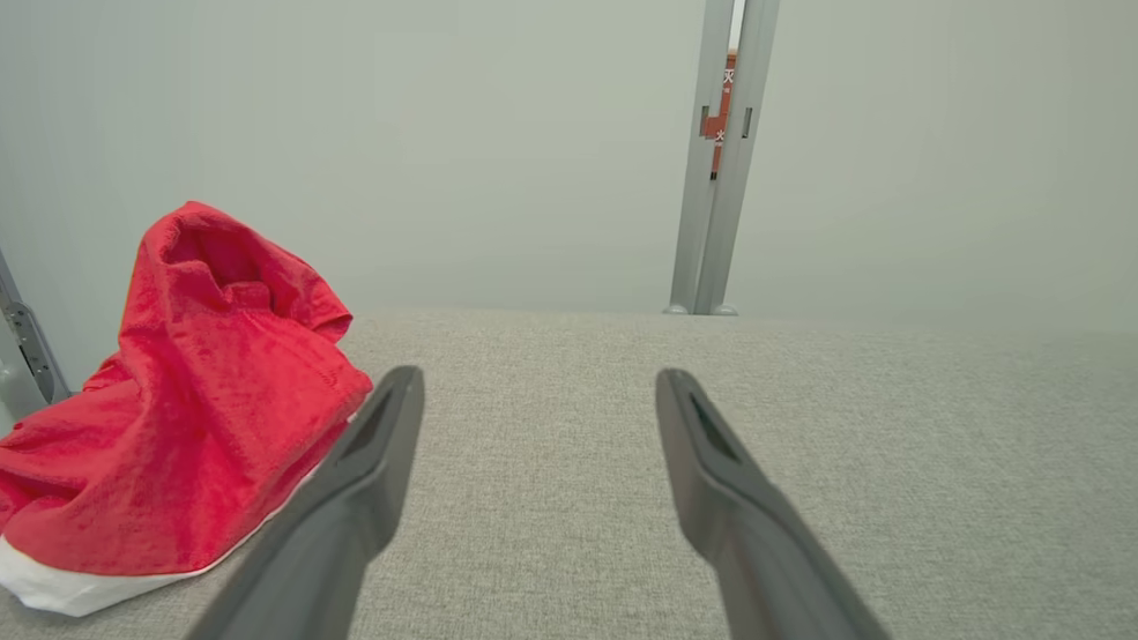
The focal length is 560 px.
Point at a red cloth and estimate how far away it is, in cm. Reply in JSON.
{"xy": [144, 470], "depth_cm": 23.2}
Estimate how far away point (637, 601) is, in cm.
23.0
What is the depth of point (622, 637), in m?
0.218
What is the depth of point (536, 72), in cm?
66.5
